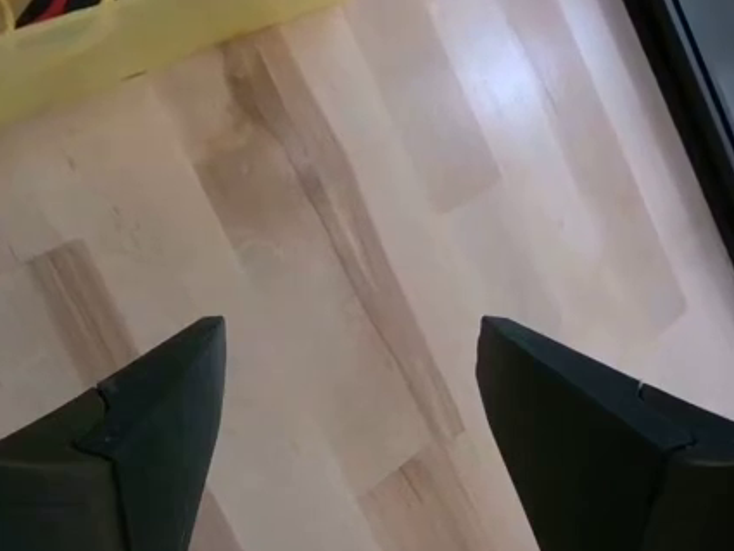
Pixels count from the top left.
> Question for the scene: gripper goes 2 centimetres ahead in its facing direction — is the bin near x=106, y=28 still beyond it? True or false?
True
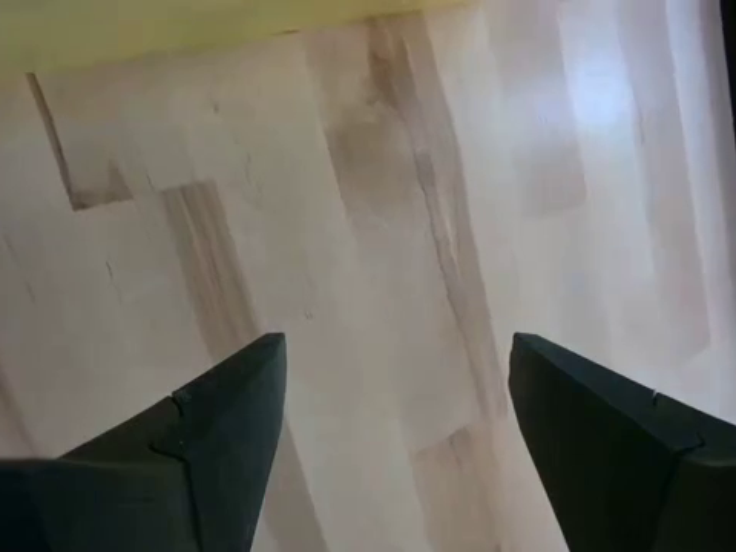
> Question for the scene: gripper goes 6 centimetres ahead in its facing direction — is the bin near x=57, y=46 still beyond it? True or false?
False
